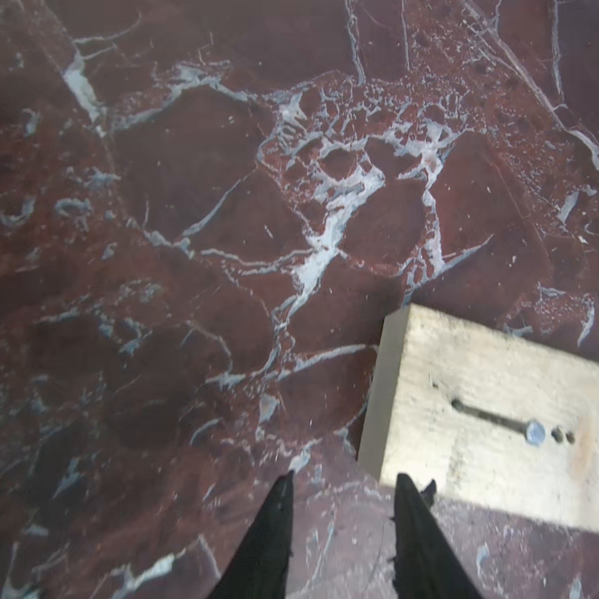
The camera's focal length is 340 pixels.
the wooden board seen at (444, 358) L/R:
right
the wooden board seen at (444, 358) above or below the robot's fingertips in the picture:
above
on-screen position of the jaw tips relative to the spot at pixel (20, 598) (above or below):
above
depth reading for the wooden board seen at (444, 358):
6.6 inches
